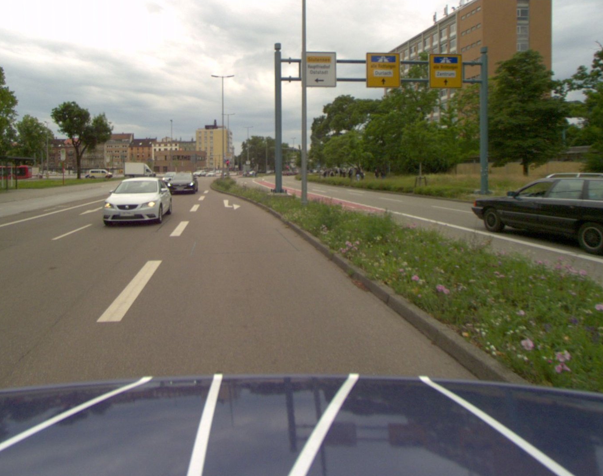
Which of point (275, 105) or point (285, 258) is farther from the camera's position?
point (275, 105)

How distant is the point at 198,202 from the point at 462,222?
1201 cm

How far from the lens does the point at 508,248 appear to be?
9.62 m

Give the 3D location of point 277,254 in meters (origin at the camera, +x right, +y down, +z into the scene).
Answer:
(-0.56, 0.32, 8.13)

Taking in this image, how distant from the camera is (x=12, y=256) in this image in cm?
778

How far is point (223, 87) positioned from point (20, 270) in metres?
40.2

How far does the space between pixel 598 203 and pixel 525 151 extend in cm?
3038

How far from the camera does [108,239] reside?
389 inches

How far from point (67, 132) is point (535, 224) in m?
55.5

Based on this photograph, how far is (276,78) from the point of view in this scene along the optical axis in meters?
18.8

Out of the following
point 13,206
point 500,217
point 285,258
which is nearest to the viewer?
point 285,258

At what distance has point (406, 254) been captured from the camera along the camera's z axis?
652cm

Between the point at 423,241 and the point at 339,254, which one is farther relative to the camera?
the point at 423,241

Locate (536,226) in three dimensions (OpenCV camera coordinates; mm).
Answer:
(4662, -339, 9573)

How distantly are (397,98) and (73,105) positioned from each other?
4170 centimetres

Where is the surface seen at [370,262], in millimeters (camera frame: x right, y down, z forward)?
(961, 347, 6648)

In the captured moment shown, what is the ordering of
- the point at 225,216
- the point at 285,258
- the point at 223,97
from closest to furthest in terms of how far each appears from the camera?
the point at 285,258
the point at 225,216
the point at 223,97

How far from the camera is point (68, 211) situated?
16.7 metres

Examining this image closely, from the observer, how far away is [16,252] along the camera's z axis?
8.24m

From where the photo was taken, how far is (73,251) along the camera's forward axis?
8.34 m

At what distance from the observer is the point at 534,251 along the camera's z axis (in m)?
9.30

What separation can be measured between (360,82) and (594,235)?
14152 mm
